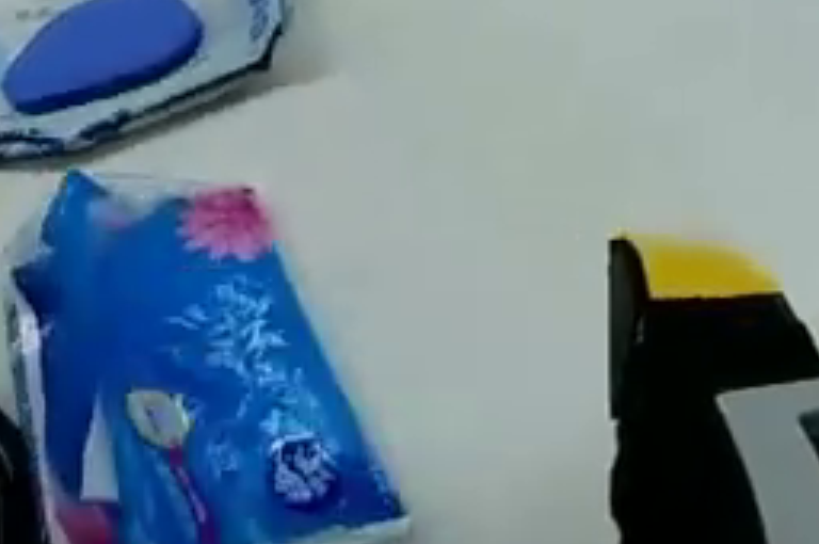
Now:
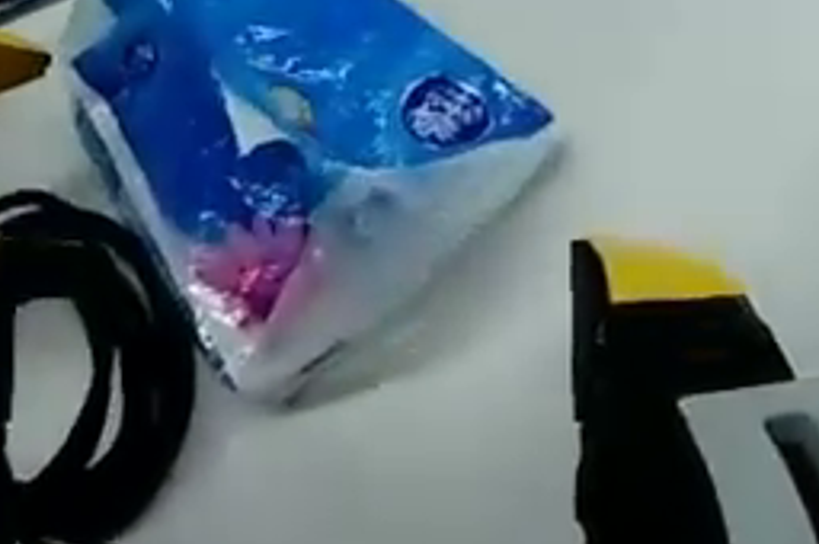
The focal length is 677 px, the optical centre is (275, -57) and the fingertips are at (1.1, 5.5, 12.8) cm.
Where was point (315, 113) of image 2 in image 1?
[189, 436]
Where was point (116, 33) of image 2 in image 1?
[51, 265]
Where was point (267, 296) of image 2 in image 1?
out of view
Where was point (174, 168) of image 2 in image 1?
[64, 422]
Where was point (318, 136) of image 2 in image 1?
[183, 463]
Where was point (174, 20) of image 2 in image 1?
[95, 286]
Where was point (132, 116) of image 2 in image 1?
[49, 347]
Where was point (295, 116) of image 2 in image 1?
[169, 436]
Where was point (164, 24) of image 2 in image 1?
[85, 287]
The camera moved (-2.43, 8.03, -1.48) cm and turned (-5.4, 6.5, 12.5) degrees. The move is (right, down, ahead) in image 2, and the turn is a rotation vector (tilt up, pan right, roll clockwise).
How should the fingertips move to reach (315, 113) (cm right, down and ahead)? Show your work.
Same point in image 1: (189, 436)
Lens distortion: too large to triangulate
Depth ~ 16.4 cm
Right of the camera = (x - centre x) * depth / focal length = (315 - 275) * 16.4 / 677 = 1.0 cm
Down from the camera = (y - centre y) * depth / focal length = (113 - (-57)) * 16.4 / 677 = 4.1 cm
From the fingertips = (right, down, depth) - fingertips = (1.0, 4.1, 16.4) - (1.1, 5.5, 12.8) = (-0.1, -1.4, 3.6) cm
Between the fingers? no
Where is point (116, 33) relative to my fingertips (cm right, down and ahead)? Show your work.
Same point in image 1: (51, 265)
Lens distortion: too large to triangulate
Depth ~ 21.2 cm
Right of the camera = (x - centre x) * depth / focal length = (116 - 275) * 21.2 / 677 = -5.0 cm
Down from the camera = (y - centre y) * depth / focal length = (33 - (-57)) * 21.2 / 677 = 2.8 cm
From the fingertips = (right, down, depth) - fingertips = (-5.0, 2.8, 21.2) - (1.1, 5.5, 12.8) = (-6.1, -2.7, 8.4) cm
Between the fingers? no
